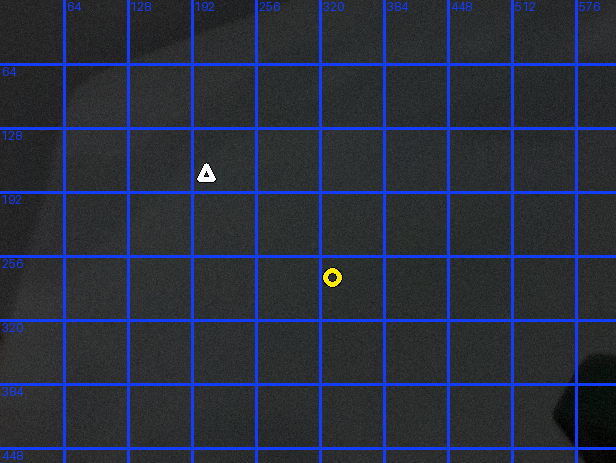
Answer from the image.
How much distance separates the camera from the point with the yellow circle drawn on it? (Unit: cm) 39.9 centimetres
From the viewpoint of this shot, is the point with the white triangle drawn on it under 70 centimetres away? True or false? true
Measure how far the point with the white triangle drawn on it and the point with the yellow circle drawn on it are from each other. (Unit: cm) 13.7 centimetres
